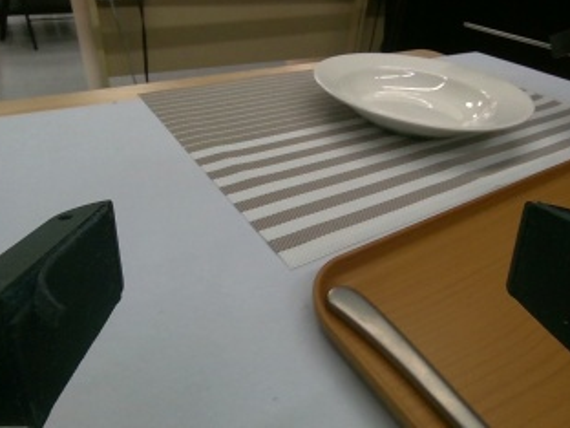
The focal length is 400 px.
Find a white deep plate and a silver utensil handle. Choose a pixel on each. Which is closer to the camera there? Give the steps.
White deep plate: at (421, 96), depth ≈ 45.3 cm
Silver utensil handle: at (357, 311), depth ≈ 19.0 cm
Compare the depths: 19.0 < 45.3
Answer: silver utensil handle
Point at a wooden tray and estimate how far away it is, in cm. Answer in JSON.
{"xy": [430, 273], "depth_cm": 22.5}
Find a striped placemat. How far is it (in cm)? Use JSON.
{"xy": [329, 181], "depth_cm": 30.5}
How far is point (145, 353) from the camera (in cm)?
17.7
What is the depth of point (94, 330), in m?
0.081
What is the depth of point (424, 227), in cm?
24.6
